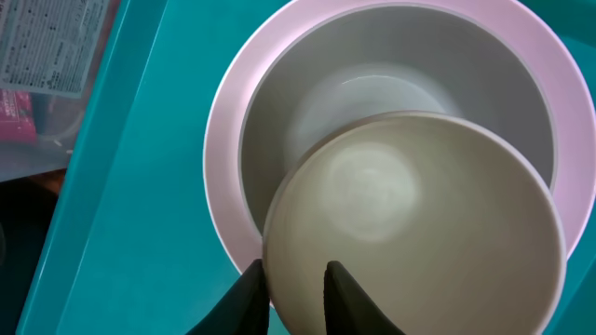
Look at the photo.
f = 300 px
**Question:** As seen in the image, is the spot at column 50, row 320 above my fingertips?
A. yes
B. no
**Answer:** B

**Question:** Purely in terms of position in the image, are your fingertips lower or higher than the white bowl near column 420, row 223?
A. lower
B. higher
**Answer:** A

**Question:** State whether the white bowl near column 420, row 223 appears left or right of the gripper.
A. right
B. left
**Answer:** A

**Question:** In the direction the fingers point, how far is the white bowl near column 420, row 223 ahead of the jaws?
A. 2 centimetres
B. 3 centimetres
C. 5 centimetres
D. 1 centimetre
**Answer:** C

